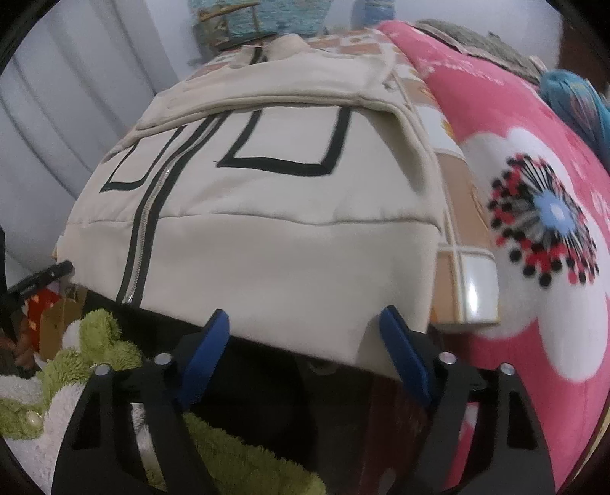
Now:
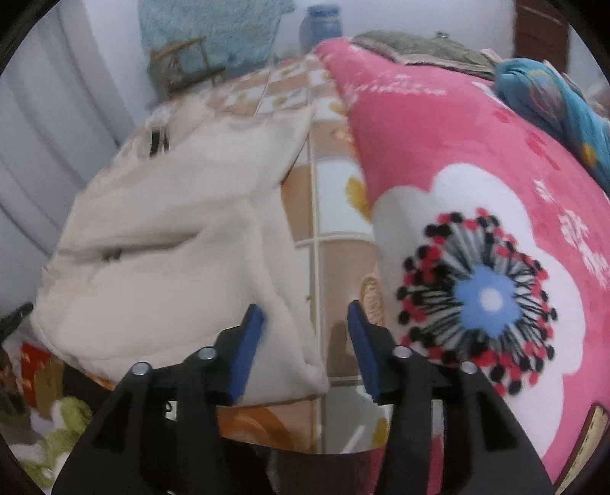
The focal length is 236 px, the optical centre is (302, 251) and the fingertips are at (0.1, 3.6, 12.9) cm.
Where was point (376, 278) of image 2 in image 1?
[476, 188]
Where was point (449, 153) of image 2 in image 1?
[515, 120]
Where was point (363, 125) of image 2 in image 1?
[443, 89]
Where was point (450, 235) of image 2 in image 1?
[525, 165]
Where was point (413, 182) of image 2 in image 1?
[493, 130]
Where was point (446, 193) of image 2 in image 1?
[518, 142]
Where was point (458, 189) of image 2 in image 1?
[525, 142]
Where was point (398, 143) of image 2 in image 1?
[476, 104]
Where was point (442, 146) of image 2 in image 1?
[509, 115]
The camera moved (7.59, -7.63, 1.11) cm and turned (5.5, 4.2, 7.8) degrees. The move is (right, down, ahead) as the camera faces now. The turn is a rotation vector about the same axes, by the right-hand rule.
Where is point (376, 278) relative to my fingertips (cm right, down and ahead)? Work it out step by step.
In image 1: (476, 188)
Lens distortion: too large to triangulate
Depth by eye ≈ 15.7 cm
Right of the camera ≈ 5.1 cm
Down from the camera ≈ 1.8 cm
Offset = (right, down, depth) − fingertips = (5.1, 1.8, 15.7) − (0.1, 3.6, 12.9) = (5.0, -1.8, 2.8) cm
Between the fingers? no
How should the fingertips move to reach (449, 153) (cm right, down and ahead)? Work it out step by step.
In image 1: (515, 120)
Lens distortion: too large to triangulate
Depth by eye ≈ 17.2 cm
Right of the camera ≈ 13.6 cm
Down from the camera ≈ -9.1 cm
Offset = (right, down, depth) − fingertips = (13.6, -9.1, 17.2) − (0.1, 3.6, 12.9) = (13.5, -12.7, 4.3) cm
Between the fingers? no
